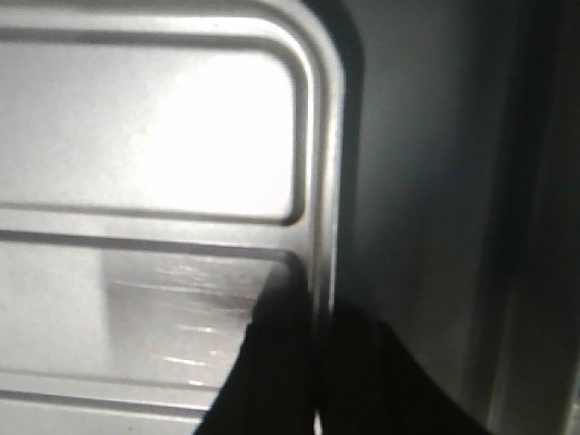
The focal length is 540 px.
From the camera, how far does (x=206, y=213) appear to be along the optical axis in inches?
4.51

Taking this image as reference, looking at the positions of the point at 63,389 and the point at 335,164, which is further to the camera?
the point at 63,389

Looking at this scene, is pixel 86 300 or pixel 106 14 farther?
pixel 86 300

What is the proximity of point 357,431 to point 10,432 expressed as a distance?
0.116m

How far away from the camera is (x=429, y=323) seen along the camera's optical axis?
126mm

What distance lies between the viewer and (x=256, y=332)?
106mm

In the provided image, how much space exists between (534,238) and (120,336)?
0.100 m

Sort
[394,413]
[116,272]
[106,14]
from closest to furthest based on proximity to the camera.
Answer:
[394,413]
[106,14]
[116,272]

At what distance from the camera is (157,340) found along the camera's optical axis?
0.134 m

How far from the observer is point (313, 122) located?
102 mm

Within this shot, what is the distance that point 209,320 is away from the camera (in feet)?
0.418

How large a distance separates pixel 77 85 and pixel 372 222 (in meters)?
0.067

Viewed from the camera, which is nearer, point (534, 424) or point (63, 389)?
point (534, 424)

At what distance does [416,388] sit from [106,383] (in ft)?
0.298

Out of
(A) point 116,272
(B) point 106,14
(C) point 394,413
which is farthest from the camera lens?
(A) point 116,272

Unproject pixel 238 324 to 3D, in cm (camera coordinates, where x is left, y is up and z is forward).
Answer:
(1.2, -2.5, 12.5)

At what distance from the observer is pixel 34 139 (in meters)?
0.113

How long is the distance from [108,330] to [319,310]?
0.186 feet

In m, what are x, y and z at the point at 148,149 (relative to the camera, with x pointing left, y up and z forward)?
(0.029, 0.014, 0.111)

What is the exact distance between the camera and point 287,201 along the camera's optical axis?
111mm

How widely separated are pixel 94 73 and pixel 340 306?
6.9cm

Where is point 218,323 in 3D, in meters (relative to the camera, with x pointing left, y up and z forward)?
(0.017, -0.025, 0.127)

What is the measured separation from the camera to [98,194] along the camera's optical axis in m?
0.116
